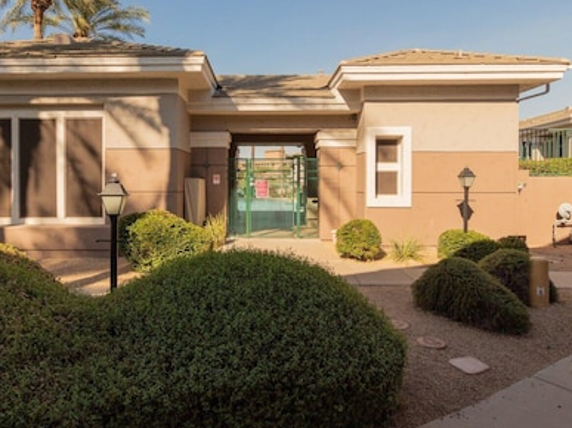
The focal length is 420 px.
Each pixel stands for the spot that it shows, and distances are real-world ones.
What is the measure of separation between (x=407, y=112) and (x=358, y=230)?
300cm

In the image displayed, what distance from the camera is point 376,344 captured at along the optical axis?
291cm

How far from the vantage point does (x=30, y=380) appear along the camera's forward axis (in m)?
2.33

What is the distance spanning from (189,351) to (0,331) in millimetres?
1182

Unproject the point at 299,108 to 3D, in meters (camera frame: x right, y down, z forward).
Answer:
(0.30, -2.59, 10.20)

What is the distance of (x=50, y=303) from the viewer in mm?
3043

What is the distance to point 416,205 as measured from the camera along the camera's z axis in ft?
32.4

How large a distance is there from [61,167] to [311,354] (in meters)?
7.97

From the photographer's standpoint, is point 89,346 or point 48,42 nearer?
point 89,346

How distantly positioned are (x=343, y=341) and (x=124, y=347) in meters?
1.39

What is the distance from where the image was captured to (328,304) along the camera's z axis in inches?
118

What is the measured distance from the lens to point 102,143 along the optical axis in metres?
8.66

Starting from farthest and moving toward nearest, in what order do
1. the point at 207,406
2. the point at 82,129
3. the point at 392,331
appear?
the point at 82,129 → the point at 392,331 → the point at 207,406

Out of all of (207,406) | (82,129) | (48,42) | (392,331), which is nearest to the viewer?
(207,406)

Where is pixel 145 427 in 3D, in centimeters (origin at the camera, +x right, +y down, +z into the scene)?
(-79, 118, 238)

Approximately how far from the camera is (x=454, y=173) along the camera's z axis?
32.2 feet

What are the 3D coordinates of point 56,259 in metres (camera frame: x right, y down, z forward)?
(-4.78, 0.93, 8.55)

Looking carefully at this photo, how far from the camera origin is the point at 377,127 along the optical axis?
380 inches

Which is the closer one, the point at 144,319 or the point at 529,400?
the point at 144,319

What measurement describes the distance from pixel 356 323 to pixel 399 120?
24.8ft

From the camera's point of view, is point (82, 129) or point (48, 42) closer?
point (82, 129)

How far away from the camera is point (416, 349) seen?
4.44 meters

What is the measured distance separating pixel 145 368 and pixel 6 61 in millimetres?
7999
